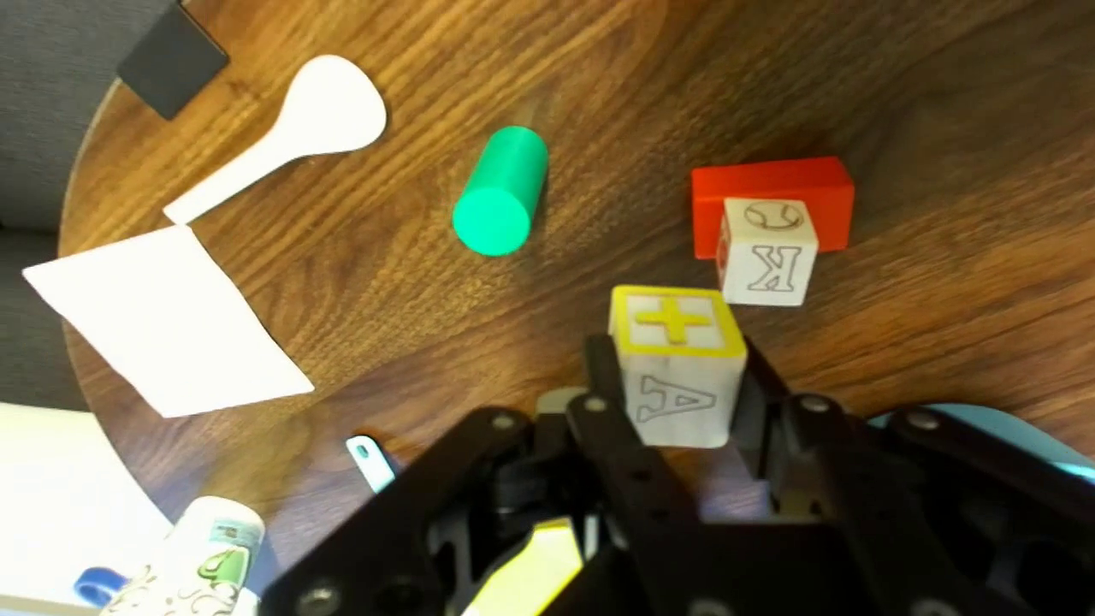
To hide the red block at 770,181, which half of the photo should you cover, the right or left? right
If a laser pointer's dot moved from the red block at 770,181 to the green cylinder at 504,188 on a screen displaying this picture, would it travel left or right? left
